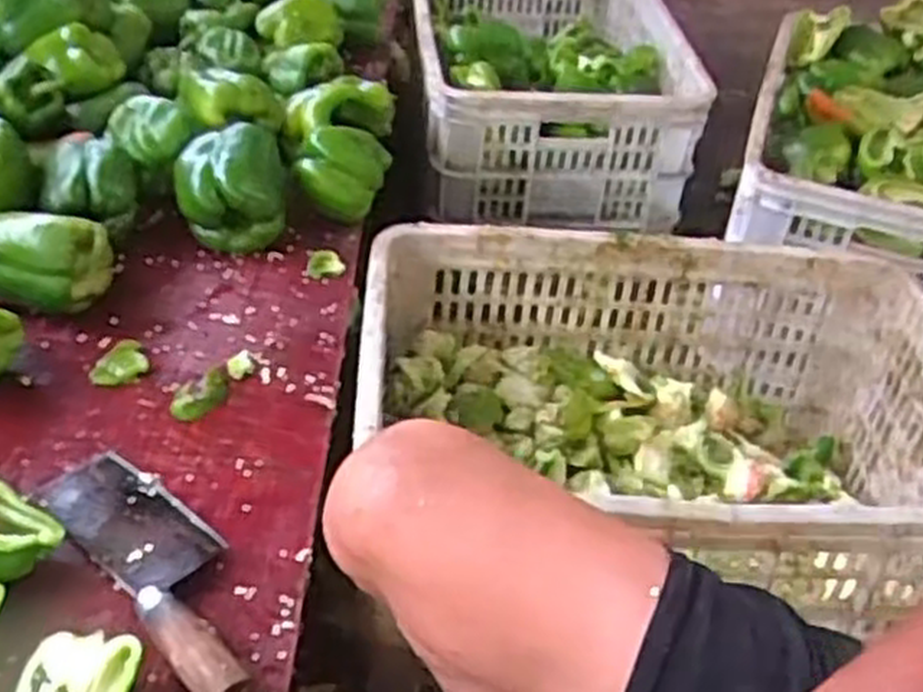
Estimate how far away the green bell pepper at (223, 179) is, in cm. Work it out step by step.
Edges: (236, 122), (235, 254)
True size ≈ 11.6 cm
Size in pixels = √((236 - 235)² + (254 - 122)²) = 132 px
Focal length ≈ 980 px
Depth = focal length × true size / size in pixels = 980 × 11.6 / 132 = 86.1 cm
